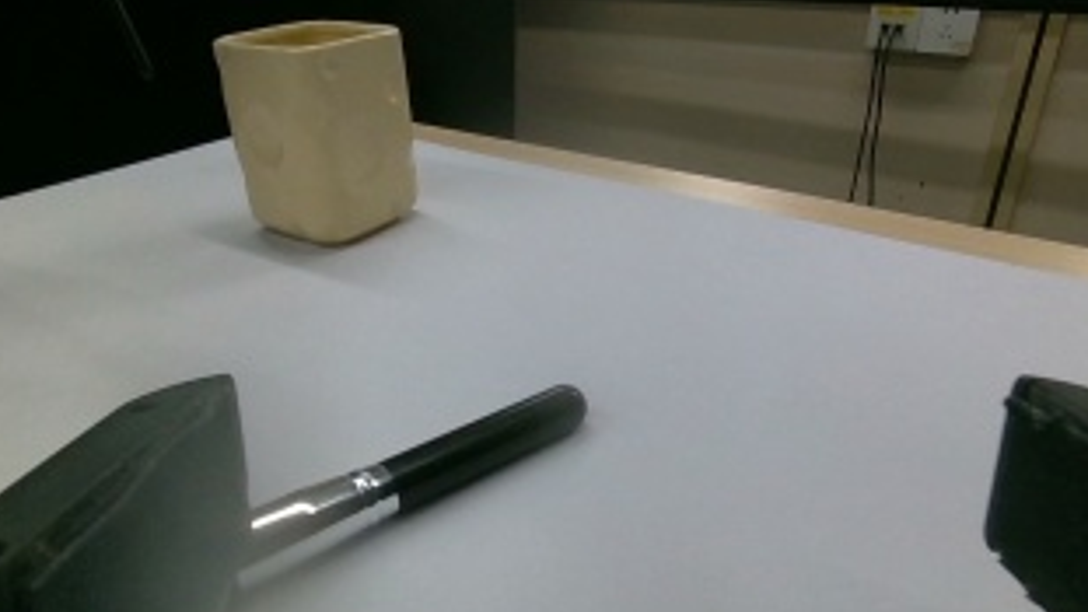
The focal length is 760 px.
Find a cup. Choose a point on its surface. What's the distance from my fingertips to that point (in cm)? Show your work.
Where the fingertips would meet: at (608, 392), depth ≈ 11.2 cm
Cup: at (309, 75), depth ≈ 38.0 cm
Ahead = object depth - fingertip depth = 38.0 - 11.2 = 26.8 cm
Right of the fingertips ≈ -12.8 cm
Down from the fingertips ≈ -14.4 cm
Total distance = √(ahead² + right² + down²) = √(26.8² + (-12.8)² + (-14.4)²) = 33.0 cm
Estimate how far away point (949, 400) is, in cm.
28.3
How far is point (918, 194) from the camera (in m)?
1.390
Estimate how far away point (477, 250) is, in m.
0.421
